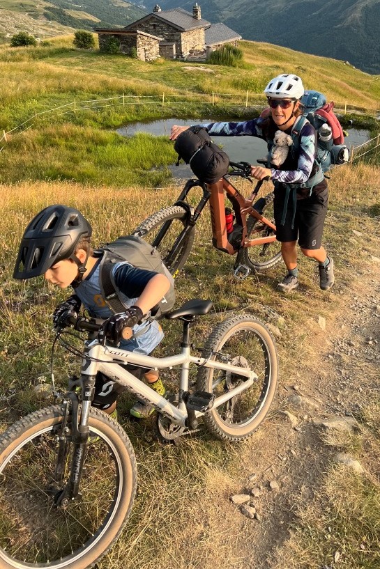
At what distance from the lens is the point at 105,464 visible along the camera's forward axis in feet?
10.3

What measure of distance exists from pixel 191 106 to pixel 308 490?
30.6 m

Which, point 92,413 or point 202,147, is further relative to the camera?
point 202,147

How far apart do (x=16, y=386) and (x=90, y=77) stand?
32927 mm

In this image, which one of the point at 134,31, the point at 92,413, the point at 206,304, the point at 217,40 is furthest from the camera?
the point at 217,40

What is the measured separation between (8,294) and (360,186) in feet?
28.9

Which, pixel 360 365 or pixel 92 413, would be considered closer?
pixel 92 413

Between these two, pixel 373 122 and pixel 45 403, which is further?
pixel 373 122

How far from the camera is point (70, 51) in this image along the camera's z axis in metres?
46.9

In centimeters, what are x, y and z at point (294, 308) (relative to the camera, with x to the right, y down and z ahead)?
(137, 31, 550)

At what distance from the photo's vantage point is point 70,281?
2475 mm

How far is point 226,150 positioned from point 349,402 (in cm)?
1948

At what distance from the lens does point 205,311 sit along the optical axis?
285cm

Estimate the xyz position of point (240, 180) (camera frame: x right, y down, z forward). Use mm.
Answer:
(1632, -3330, 13445)

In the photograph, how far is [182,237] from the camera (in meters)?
5.21

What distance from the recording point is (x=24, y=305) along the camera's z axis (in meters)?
5.07

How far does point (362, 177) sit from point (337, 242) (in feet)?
16.0

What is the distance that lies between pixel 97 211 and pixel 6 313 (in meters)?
4.10

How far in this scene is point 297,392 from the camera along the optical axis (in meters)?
4.19

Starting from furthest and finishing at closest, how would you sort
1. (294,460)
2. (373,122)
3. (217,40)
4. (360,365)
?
(217,40) → (373,122) → (360,365) → (294,460)

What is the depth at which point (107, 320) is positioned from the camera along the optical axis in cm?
219

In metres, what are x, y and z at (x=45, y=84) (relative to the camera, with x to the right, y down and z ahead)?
(-9.90, -13.73, 28.78)

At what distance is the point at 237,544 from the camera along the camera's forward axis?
2.83m
